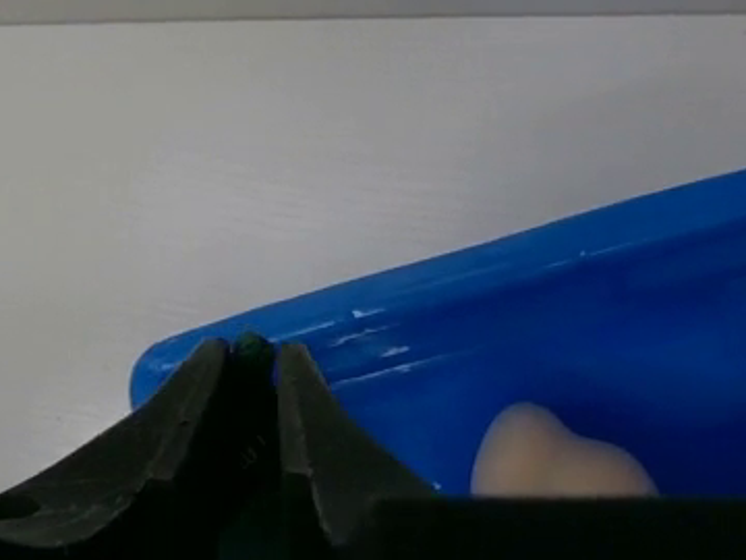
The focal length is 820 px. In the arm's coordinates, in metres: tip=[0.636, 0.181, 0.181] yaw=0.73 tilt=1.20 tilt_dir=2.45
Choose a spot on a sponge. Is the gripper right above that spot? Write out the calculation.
Sponge: at (546, 455)
Going straight down, the gripper lands at: (251, 359)
Offset right in the picture ≈ 0.042 m
Offset up in the picture ≈ -0.012 m
Picture right, in the arm's axes = (cos(yaw), sin(yaw)) = (cos(0.73), sin(0.73)) = (0.745, 0.667)
Picture up, in the arm's axes = (-sin(yaw), cos(yaw)) = (-0.667, 0.745)
Move = offset right * picture right + offset up * picture up = 0.042 * (0.745, 0.667) + (-0.012) * (-0.667, 0.745) = (0.039, 0.019) m
Goal = tip + move = (0.636, 0.181) + (0.039, 0.019) = (0.675, 0.200) m
Distance to move = sqrt(0.039^2 + 0.019^2) = 0.043 m
Lined up (within 0.02 m)? 0.043 >= 0.02, so no
